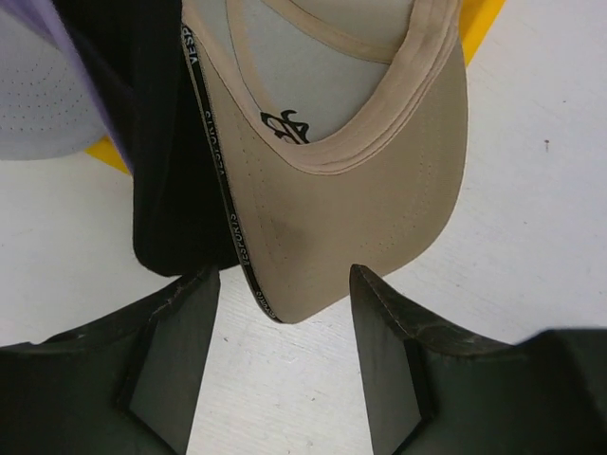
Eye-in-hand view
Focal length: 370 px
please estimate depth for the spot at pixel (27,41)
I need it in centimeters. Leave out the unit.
18.7

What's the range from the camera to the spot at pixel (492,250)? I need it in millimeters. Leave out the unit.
320

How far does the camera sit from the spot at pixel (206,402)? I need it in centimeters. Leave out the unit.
31.5

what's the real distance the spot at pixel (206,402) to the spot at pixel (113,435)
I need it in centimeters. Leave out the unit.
26.8

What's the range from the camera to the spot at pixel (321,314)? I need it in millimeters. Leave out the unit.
312

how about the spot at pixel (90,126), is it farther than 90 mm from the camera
Yes

